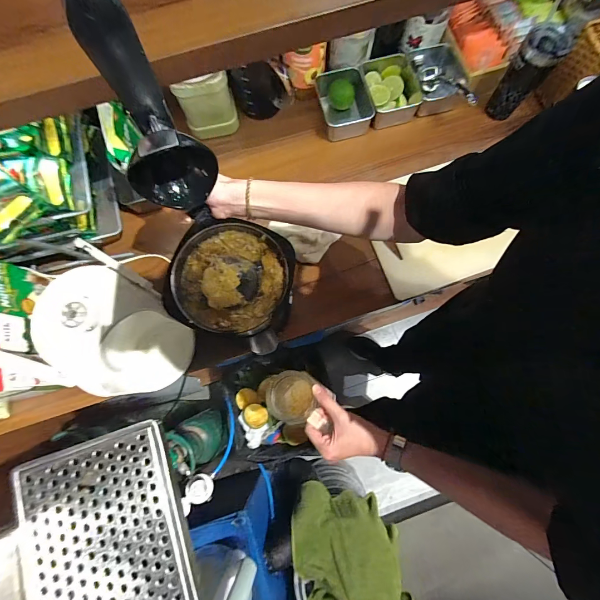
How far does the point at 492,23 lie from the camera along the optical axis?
67.3 centimetres

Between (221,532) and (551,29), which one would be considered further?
(221,532)

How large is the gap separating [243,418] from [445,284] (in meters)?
0.74

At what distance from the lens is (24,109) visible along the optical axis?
0.36m

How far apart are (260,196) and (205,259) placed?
0.12 metres

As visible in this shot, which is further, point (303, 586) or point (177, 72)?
point (303, 586)

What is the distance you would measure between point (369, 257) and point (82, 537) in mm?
598

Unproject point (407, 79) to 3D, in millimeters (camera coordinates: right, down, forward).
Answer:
(249, -512, 727)

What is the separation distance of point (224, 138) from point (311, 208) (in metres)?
0.45

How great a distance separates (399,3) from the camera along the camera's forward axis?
1.248ft

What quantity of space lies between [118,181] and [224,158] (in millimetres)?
222

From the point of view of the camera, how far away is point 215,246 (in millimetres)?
452

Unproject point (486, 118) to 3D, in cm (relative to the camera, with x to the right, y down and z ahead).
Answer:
(42.4, -41.1, 71.2)

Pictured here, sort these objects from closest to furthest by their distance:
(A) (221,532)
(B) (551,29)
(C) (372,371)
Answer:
(B) (551,29) < (A) (221,532) < (C) (372,371)

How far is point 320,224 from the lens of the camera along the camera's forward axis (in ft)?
1.37

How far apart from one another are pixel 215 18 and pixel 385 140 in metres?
0.46

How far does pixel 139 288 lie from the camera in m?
0.51

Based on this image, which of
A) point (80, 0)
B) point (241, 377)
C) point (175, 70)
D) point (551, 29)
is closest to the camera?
point (80, 0)

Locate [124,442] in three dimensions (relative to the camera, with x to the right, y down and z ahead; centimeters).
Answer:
(-20.5, 16.7, 36.7)

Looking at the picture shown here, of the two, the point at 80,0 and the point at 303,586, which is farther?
the point at 303,586

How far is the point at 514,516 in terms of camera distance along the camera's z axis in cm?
35.9

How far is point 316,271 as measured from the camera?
0.65 metres

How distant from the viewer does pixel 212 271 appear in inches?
15.35
